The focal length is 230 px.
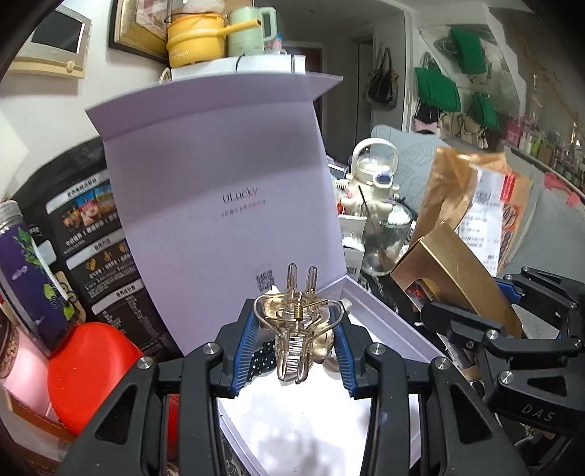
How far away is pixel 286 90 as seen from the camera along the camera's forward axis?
179mm

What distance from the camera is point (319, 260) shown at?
0.263 meters

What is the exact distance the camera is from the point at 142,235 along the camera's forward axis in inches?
6.32

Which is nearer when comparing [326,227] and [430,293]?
[430,293]

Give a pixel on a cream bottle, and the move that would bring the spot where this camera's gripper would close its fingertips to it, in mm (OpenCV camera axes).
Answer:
(373, 176), offset (148, -164, 241)

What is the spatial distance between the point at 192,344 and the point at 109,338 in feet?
0.328

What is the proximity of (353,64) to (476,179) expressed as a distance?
319.0cm

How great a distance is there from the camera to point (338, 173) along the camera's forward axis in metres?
0.669

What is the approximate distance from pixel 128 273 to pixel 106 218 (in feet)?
0.177

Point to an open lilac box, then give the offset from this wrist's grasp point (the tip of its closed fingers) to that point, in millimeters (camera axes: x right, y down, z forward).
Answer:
(388,322), offset (121, 59, 122)

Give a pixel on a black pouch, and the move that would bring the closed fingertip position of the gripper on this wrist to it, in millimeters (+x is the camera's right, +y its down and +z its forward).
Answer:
[99,249], offset (-170, -33, 14)

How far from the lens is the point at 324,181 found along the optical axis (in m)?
0.247

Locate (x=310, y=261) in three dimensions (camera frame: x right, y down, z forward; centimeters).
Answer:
(2.1, 1.6, 25.6)

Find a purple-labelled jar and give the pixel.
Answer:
(26, 264)

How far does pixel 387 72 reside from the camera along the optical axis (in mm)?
1455

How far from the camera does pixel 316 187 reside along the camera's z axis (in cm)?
24.2

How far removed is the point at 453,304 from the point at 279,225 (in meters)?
0.173

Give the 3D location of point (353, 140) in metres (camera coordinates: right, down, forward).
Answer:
(0.866, -1.506, 2.801)

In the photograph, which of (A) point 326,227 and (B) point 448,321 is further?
(A) point 326,227

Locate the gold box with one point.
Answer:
(450,271)

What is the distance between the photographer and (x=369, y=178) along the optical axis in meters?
0.381
